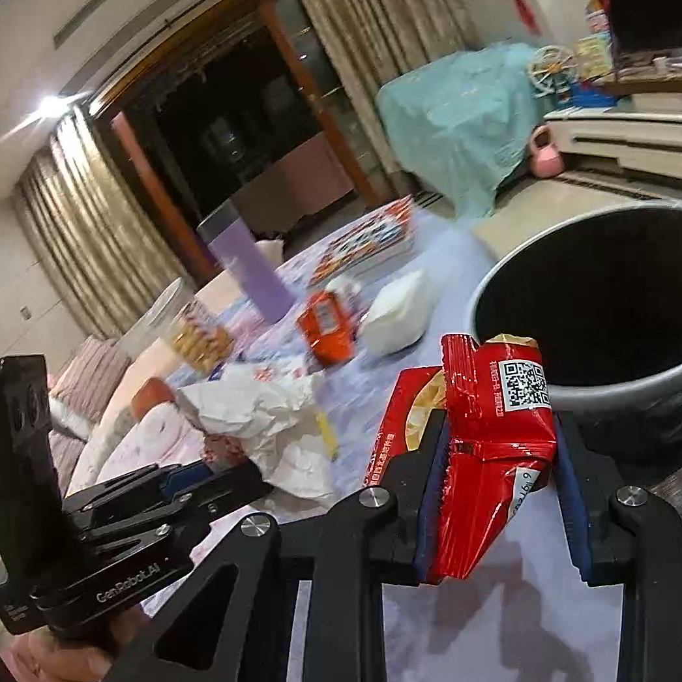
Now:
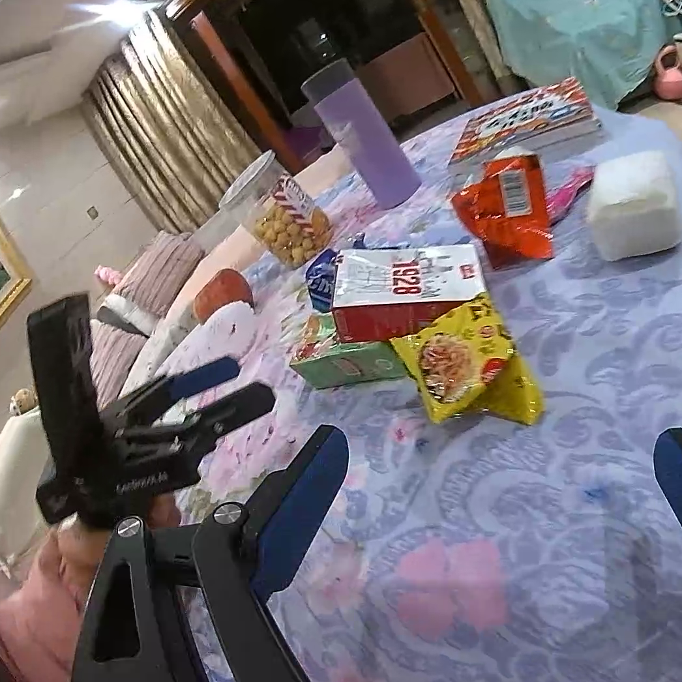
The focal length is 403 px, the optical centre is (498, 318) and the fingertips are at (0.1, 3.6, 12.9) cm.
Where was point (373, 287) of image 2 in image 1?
[241, 391]
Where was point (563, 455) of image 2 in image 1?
[344, 479]
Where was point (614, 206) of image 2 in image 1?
[374, 321]
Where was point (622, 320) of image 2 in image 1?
[382, 395]
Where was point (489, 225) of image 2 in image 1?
[314, 340]
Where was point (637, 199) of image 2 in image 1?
[389, 314]
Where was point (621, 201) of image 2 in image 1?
[379, 317]
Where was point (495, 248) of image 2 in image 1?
[318, 355]
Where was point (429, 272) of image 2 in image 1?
[275, 377]
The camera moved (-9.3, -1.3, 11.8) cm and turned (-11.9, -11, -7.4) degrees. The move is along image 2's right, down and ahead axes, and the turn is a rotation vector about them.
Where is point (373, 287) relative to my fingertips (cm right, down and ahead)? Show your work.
Match in image 1: (241, 391)
Lens distortion: too large to triangulate
Depth ≈ 21.1 cm
Right of the camera ≈ -6.8 cm
Down from the camera ≈ -1.7 cm
From the fingertips = (right, down, depth) − fingertips = (-6.8, -1.7, 21.1) − (0.1, 3.6, 12.9) = (-6.9, -5.3, 8.2) cm
Between the fingers? no
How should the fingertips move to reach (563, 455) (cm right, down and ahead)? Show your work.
Match in image 1: (344, 479)
Lens distortion: too large to triangulate
Depth ≈ 16.0 cm
Right of the camera ≈ 2.7 cm
Down from the camera ≈ 5.7 cm
From the fingertips = (right, down, depth) − fingertips = (2.7, 5.7, 16.0) − (0.1, 3.6, 12.9) = (2.6, 2.1, 3.1) cm
Between the fingers? no
